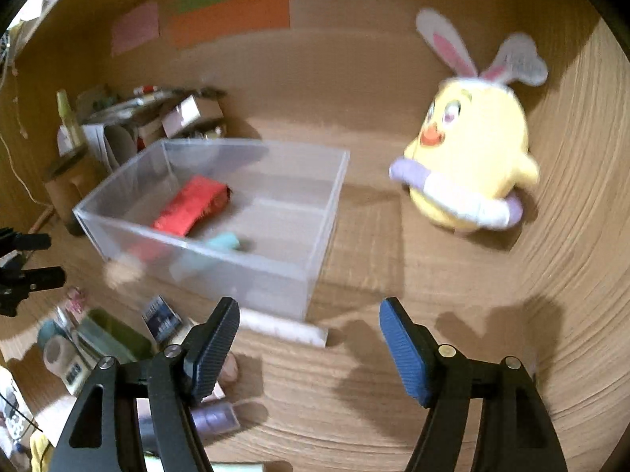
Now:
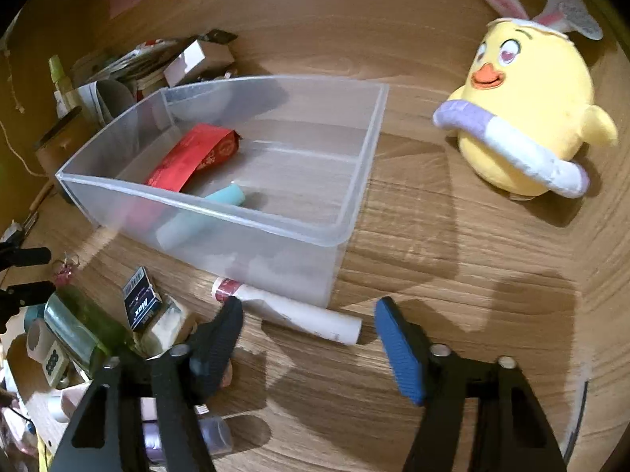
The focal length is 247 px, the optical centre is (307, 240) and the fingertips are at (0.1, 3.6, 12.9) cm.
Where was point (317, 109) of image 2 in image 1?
[294, 169]
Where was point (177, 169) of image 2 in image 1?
[181, 216]
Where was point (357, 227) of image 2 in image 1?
[325, 264]
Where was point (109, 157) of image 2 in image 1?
[117, 200]
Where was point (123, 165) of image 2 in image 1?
[129, 207]
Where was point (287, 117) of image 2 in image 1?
[269, 171]
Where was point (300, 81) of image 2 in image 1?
[279, 145]
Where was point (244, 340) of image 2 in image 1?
[244, 347]
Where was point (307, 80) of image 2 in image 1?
[285, 145]
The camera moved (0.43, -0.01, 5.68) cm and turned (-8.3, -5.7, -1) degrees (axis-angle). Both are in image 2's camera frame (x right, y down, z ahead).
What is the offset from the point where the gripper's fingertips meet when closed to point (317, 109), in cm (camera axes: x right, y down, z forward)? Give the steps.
In image 1: (294, 169)
Lens distortion: too large to triangulate
Depth ≈ 19.3 cm
Right of the camera ≈ 0.9 cm
Down from the camera ≈ -11.3 cm
From the fingertips = (right, down, depth) - fingertips = (0.9, -11.3, 19.3) - (0.1, 3.6, 12.9) = (0.8, -14.9, 6.4) cm
Would the fingertips close on that exact spot? no
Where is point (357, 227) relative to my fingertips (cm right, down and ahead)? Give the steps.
In image 1: (325, 264)
Lens distortion: small
With the camera's turn undone = (325, 264) rotated by (8.3, 5.7, 1) degrees = (350, 229)
Disparity in x = 350 - 357 = -7 px, too small to triangulate
Depth ≈ 16.8 cm
Right of the camera = (x - centre x) * depth / focal length = (357 - 307) * 16.8 / 247 = 3.4 cm
Down from the camera = (y - centre y) * depth / focal length = (227 - 240) * 16.8 / 247 = -0.9 cm
From the fingertips = (right, down, depth) - fingertips = (3.4, -0.9, 16.8) - (0.1, 3.6, 12.9) = (3.3, -4.5, 3.9) cm
Would the fingertips close on that exact spot? no
